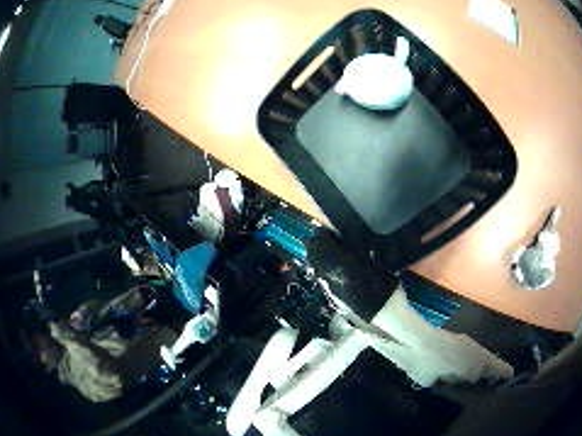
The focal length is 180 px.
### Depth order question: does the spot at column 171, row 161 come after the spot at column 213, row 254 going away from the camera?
yep

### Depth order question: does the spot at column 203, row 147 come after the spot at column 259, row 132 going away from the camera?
yep

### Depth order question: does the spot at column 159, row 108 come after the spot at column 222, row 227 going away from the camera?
nope

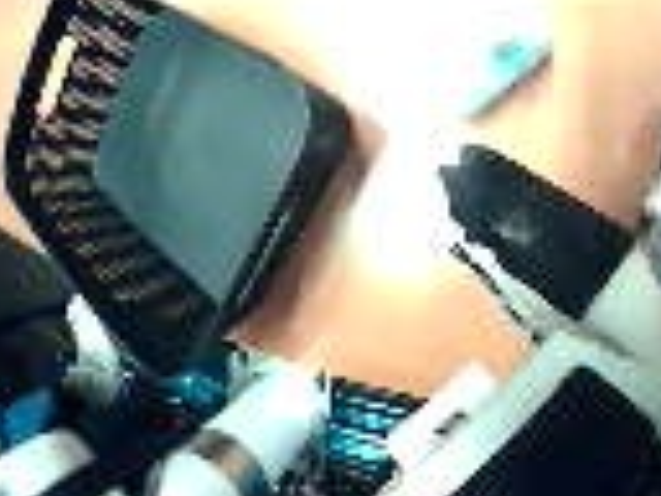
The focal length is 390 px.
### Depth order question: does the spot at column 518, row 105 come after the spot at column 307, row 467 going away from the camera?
nope

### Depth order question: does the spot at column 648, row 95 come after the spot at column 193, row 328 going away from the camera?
nope

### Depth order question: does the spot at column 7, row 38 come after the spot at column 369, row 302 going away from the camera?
yep

